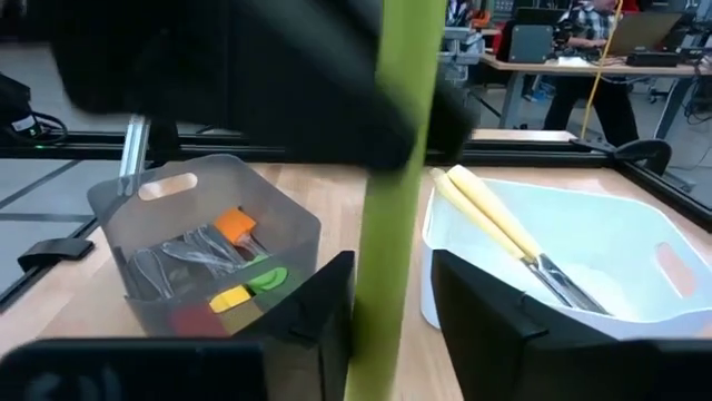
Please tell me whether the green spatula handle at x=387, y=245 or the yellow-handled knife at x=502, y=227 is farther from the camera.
the yellow-handled knife
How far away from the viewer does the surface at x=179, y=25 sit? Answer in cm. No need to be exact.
7 centimetres
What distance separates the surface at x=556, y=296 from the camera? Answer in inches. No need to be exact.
11 inches
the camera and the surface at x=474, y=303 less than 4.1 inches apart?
yes
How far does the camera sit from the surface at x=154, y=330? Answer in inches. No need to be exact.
9 inches
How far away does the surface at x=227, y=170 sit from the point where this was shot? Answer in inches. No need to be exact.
15 inches
